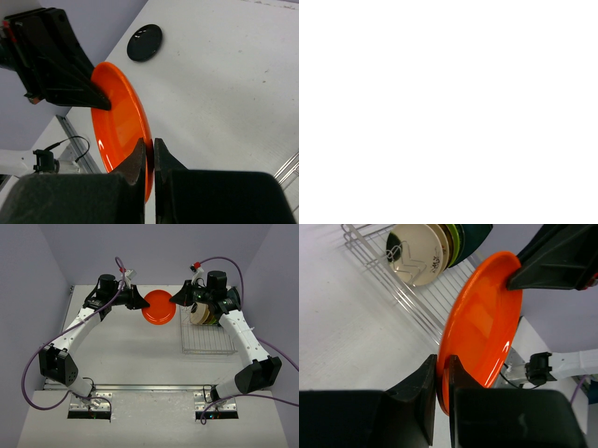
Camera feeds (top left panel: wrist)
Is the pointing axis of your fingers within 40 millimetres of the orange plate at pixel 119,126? no
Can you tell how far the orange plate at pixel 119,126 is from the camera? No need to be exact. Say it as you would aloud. two hundred twenty-one millimetres
